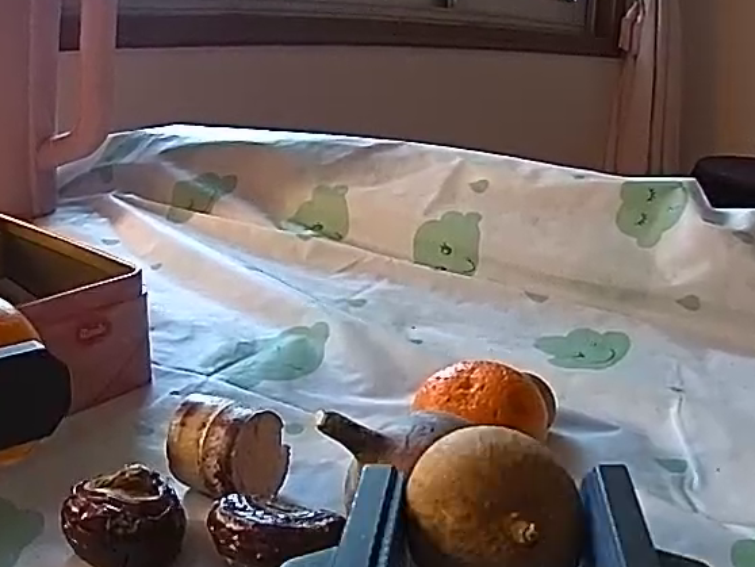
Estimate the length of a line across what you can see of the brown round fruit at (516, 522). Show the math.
True size: about 2.3 cm
Opposite edges: (407, 522), (582, 522)
Apparent size = 582 - 407 = 175 px
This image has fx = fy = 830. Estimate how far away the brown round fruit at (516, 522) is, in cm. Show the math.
Depth = focal length * true size / apparent size = 830 * 2.3 / 175 = 10.9 cm
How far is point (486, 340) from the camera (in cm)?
41.3
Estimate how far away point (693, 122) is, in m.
2.653
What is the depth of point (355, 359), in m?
0.367
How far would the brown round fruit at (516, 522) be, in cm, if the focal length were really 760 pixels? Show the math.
Depth = focal length * true size / apparent size = 760 * 2.3 / 175 = 10.0 cm
